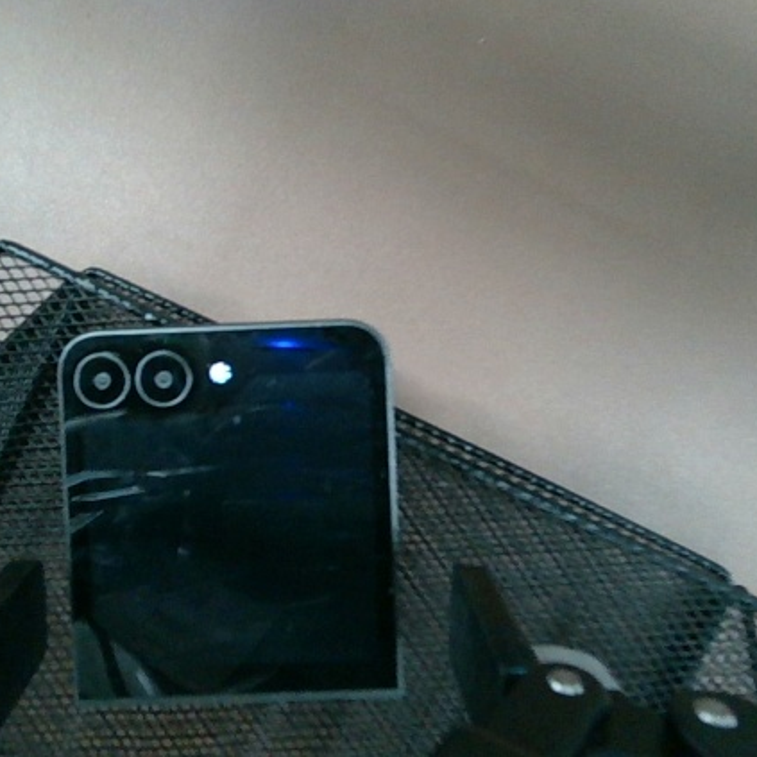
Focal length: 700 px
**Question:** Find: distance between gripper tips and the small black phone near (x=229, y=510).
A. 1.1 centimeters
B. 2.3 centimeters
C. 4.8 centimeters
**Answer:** B.

